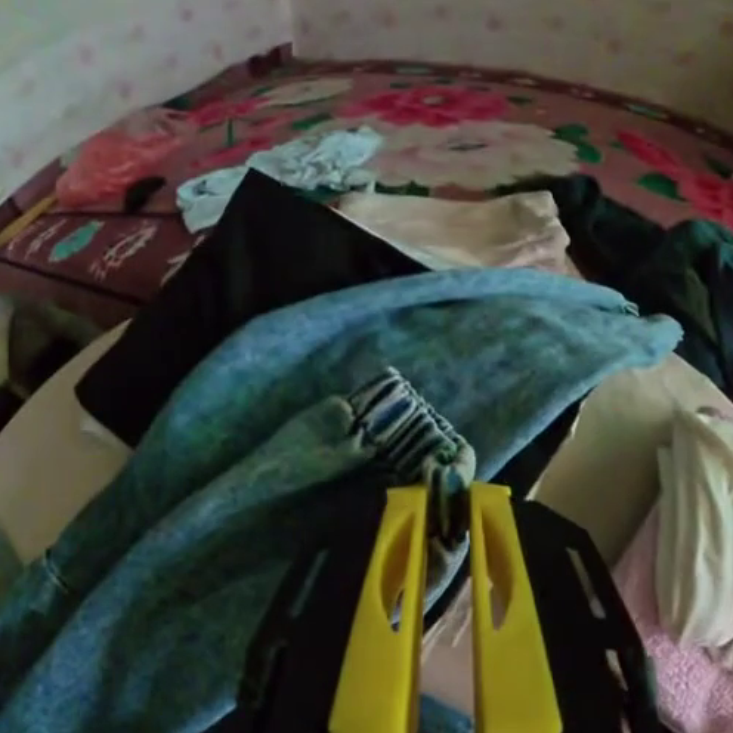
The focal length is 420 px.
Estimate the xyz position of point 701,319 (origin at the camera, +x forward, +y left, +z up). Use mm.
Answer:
(388, -374, 81)

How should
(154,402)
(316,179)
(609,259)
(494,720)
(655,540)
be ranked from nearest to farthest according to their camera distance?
(494,720) → (655,540) → (154,402) → (609,259) → (316,179)

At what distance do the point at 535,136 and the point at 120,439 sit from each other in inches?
45.73

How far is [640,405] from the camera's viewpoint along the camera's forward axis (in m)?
0.341

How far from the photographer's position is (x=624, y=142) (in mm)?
1033

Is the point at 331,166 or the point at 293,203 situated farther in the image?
the point at 331,166

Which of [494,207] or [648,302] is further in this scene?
[494,207]

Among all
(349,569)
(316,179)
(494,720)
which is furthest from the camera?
(316,179)

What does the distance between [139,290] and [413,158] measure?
623 millimetres

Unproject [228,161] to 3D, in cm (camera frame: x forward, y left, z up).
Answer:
(106.7, 37.3, 55.8)

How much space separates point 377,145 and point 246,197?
716 mm

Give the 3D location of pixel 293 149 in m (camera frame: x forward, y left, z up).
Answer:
(0.951, 0.181, 0.515)

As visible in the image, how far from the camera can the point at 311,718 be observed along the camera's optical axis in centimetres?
5.1

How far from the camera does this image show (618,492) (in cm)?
28.9

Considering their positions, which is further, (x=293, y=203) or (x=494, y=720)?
(x=293, y=203)

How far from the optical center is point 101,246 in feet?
2.937

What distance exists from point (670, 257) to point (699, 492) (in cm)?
36.7

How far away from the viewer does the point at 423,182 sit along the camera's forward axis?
0.824 meters

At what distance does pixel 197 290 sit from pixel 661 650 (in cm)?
43.8

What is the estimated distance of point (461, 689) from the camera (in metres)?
0.217

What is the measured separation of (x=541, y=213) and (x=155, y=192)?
3.072 feet

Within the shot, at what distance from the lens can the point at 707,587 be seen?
0.164m

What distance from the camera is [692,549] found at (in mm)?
180
